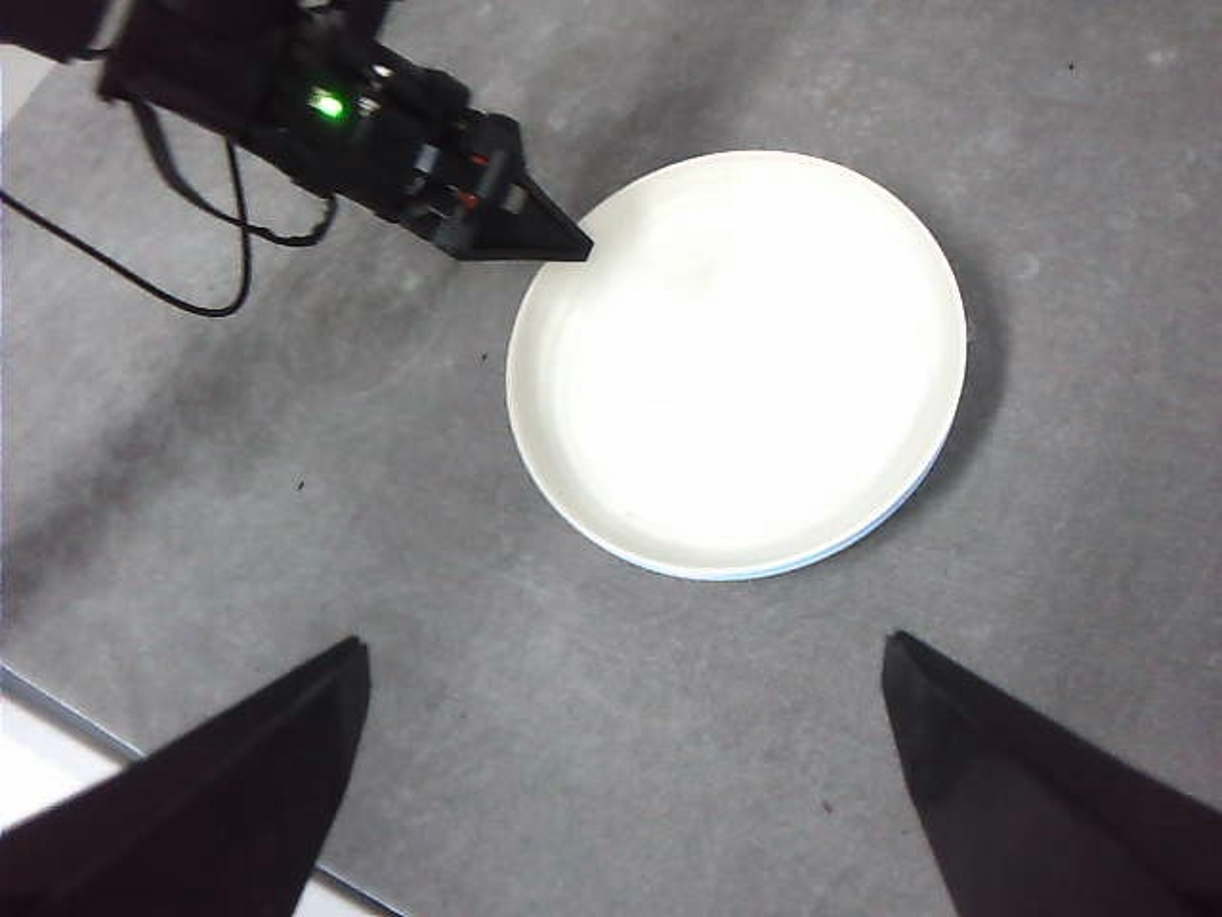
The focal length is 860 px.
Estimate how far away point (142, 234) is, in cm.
60.7
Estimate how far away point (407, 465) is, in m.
0.454
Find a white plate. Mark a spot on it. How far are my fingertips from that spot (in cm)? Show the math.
Where the fingertips would meet: at (633, 662), depth ≈ 12.3 cm
White plate: at (736, 383), depth ≈ 41.3 cm
Ahead = object depth - fingertip depth = 41.3 - 12.3 = 29.0 cm
Right of the fingertips ≈ 5.2 cm
Down from the fingertips ≈ -6.5 cm
Straight-line distance = sqrt(ahead^2 + right^2 + down^2) = sqrt(29.0^2 + 5.2^2 + (-6.5)^2) = 30.2 cm
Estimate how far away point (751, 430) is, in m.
0.401
